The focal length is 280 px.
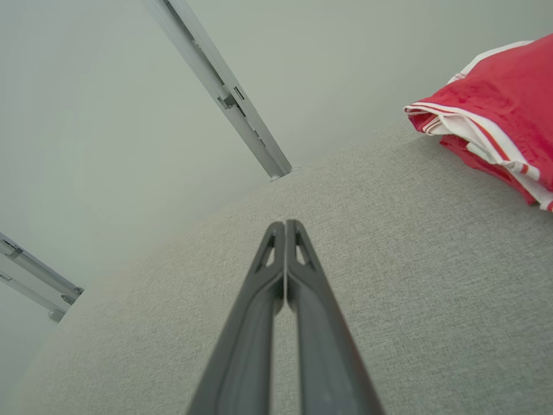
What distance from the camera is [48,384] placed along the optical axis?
0.417m

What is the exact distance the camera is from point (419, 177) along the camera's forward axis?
0.295 meters

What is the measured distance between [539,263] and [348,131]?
0.609m

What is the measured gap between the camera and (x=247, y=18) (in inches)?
23.92

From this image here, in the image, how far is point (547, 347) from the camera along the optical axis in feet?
0.496

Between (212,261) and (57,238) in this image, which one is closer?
(212,261)

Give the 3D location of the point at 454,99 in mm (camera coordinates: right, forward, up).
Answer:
(172, 273, 105)

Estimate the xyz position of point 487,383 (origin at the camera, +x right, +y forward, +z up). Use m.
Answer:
(0.118, 0.156, -0.099)

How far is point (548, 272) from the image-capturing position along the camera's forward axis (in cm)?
17.3

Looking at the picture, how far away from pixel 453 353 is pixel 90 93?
0.904 meters

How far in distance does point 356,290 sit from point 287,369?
0.084 m

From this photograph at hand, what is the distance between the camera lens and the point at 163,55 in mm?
671

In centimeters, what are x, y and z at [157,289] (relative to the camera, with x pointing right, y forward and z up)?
(-18.0, 42.7, -12.3)

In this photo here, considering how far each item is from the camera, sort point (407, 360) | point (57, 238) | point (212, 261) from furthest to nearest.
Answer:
1. point (57, 238)
2. point (212, 261)
3. point (407, 360)

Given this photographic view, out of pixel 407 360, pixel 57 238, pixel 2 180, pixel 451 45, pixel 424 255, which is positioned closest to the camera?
pixel 407 360

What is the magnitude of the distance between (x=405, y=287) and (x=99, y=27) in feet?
2.681

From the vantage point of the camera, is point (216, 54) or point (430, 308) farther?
point (216, 54)

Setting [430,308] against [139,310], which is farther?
[139,310]

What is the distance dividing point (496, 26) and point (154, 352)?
86.4cm

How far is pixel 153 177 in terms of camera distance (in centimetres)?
86.8

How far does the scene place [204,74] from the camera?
692 millimetres

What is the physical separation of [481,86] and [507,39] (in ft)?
1.774

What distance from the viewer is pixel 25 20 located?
2.081ft
